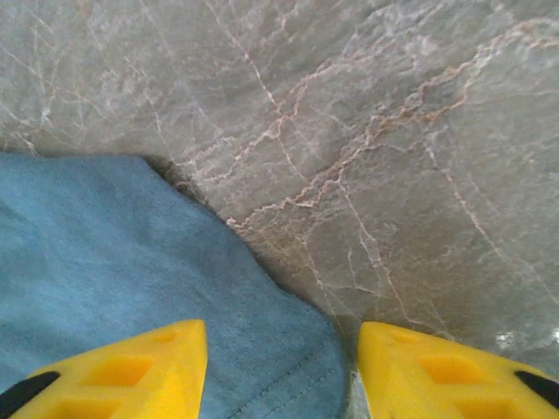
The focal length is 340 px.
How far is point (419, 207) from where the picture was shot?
0.260 feet

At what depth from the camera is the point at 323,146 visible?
3.24 inches

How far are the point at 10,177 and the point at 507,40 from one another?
5.32 inches

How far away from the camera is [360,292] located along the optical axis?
0.088 metres

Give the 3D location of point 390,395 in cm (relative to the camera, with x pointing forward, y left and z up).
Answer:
(7.2, -2.3, -4.0)

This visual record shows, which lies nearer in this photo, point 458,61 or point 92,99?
point 458,61

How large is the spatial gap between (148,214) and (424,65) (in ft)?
0.260

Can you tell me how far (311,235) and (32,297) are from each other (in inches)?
3.91

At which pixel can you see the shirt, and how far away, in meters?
(105, 253), 0.104 meters

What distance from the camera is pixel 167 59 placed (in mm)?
88

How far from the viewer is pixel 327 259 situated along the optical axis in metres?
0.089

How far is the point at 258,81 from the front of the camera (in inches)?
3.26

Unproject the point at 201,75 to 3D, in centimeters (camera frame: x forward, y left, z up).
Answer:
(8.7, 2.1, 3.3)

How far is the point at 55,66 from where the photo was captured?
0.098m

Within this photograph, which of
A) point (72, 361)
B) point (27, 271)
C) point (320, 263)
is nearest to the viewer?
point (72, 361)

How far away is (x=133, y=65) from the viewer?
3.59 inches

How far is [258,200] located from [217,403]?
0.069 meters
